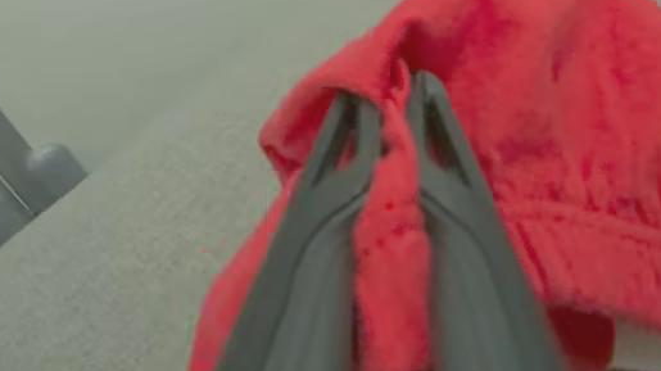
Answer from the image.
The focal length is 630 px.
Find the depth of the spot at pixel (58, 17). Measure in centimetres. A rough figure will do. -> The spot at pixel (58, 17) sits about 58 centimetres away.
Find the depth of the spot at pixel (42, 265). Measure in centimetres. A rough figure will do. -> I'd estimate 32 centimetres.
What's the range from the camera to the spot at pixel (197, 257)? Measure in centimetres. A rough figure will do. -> 29 centimetres from the camera.
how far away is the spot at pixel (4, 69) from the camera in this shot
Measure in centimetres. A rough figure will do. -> The camera is 57 centimetres from the spot at pixel (4, 69).
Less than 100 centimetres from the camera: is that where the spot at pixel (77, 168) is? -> yes
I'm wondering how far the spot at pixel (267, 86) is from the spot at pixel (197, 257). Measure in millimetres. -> My estimate is 123 millimetres.
